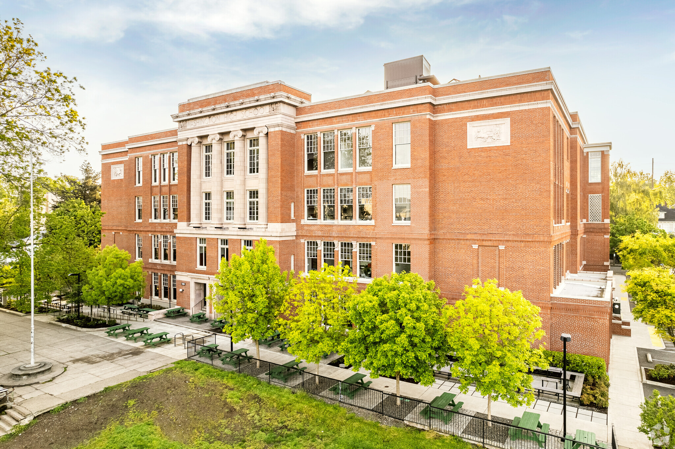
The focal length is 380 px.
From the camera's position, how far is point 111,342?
89.3ft

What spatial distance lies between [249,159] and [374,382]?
20370 millimetres

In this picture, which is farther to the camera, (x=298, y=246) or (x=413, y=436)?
(x=298, y=246)

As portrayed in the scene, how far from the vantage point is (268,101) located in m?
29.8

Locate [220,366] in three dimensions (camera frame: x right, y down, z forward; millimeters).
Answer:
(-6958, 8446, 22578)

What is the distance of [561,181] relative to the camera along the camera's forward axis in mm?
28219

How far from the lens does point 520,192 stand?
22.9 metres

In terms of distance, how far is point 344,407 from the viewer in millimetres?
17531

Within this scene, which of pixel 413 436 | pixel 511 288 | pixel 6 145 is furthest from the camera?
pixel 511 288

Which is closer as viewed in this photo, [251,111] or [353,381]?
[353,381]

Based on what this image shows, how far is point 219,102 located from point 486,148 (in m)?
22.4

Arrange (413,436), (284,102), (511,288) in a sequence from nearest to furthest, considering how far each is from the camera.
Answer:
(413,436) < (511,288) < (284,102)

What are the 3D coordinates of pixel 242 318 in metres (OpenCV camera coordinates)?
(-5.36, 5.32, 21.50)

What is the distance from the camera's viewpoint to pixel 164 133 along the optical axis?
128 feet

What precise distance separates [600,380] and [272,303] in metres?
17.8

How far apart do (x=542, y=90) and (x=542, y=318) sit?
13356 mm

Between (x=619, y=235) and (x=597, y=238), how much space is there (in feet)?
68.4

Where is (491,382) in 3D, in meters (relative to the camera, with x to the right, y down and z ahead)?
(6.10, 6.24, 15.05)

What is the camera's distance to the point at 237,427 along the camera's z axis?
15812mm

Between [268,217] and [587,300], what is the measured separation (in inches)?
862

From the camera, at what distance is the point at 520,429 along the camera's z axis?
14.6 meters

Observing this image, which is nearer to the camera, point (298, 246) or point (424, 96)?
point (424, 96)

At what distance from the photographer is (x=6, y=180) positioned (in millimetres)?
18484
